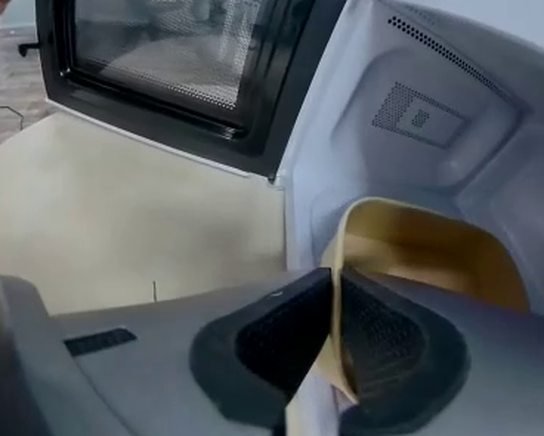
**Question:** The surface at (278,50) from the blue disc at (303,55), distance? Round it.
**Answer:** I'd need a view that shows the blue disc, and this one doesn't.

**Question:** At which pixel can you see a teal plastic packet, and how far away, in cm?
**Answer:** I can't spot any teal plastic packet.

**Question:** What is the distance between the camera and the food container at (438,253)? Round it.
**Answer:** The food container at (438,253) sits about 15 cm away.

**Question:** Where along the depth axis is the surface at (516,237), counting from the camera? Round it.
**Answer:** I'd say 17 cm.

